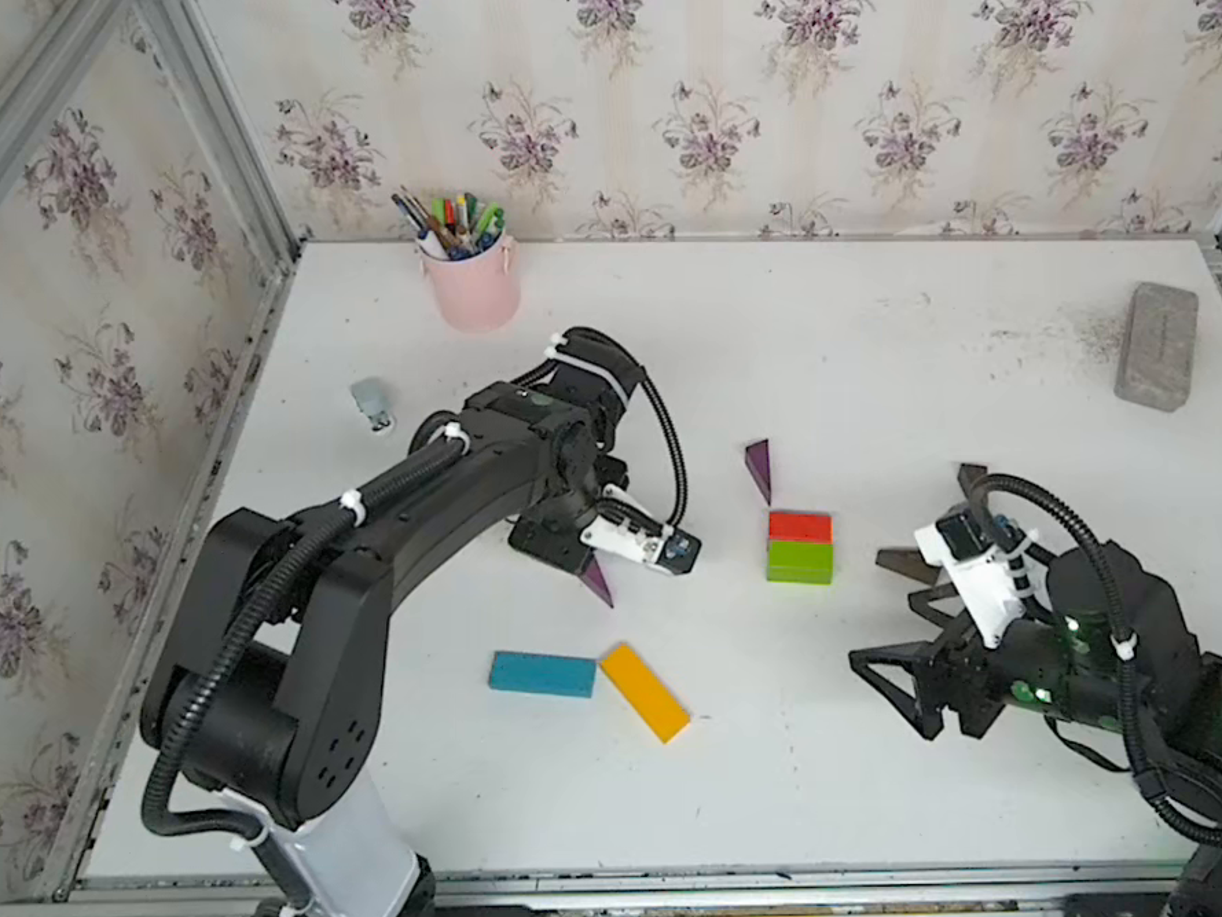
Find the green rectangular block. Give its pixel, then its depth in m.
(786, 560), 0.939 m
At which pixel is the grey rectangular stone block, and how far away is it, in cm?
(1155, 354), 108.5 cm
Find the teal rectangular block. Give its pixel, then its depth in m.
(573, 677), 0.885 m
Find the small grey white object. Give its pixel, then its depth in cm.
(373, 398), 103.1 cm
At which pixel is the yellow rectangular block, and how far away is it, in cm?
(646, 694), 88.0 cm
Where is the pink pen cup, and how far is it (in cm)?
(472, 292), 108.3 cm
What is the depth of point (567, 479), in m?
0.675
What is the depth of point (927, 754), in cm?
84.1
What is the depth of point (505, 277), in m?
1.088
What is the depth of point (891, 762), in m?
0.841
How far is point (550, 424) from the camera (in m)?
0.656
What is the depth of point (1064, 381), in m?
1.101
